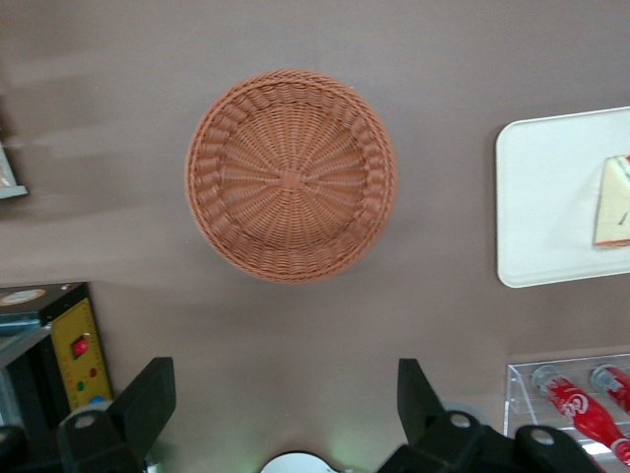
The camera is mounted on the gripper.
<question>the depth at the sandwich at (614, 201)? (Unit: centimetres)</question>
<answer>58 centimetres</answer>
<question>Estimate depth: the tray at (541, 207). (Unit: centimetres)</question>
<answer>61 centimetres</answer>
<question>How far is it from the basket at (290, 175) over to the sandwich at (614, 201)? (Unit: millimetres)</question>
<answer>497 millimetres</answer>
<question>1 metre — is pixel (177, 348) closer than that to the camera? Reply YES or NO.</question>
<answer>YES</answer>
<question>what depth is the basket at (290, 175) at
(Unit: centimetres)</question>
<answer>58 centimetres</answer>
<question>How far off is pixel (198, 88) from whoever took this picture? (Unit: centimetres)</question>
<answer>55 centimetres</answer>
